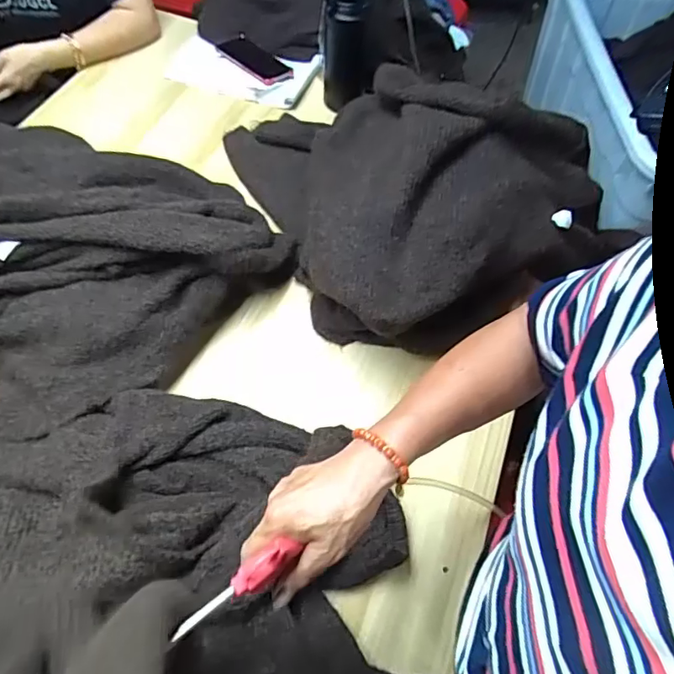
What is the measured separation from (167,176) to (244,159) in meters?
0.138

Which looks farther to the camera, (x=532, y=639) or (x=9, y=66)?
(x=9, y=66)

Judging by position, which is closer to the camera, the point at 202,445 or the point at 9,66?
the point at 202,445

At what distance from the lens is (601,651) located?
249 mm

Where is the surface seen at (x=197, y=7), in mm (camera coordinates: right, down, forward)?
(-318, -753, 1202)

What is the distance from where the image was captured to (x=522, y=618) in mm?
328

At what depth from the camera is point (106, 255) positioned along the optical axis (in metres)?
0.700

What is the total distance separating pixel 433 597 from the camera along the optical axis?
603 millimetres

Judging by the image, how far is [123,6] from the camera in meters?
1.053

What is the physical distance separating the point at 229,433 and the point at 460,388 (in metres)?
0.324

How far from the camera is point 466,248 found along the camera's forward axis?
666 millimetres

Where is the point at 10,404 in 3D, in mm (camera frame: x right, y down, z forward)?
(-401, 83, 645)

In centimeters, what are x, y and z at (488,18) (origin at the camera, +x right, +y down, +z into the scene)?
(67.6, -141.7, 233.7)

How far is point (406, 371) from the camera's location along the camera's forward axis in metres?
0.751

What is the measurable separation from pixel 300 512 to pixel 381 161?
53.4cm

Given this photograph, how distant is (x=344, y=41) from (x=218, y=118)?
0.938 ft

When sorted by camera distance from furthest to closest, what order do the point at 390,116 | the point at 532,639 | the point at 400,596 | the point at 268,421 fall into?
the point at 390,116, the point at 268,421, the point at 400,596, the point at 532,639

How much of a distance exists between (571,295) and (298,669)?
16.55 inches

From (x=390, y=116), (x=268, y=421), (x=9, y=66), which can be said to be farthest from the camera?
(x=9, y=66)

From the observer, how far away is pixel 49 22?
43.69 inches

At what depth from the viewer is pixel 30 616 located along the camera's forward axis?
42.1 cm

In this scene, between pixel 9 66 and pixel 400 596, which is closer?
pixel 400 596

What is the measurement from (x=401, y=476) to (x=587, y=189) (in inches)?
24.19
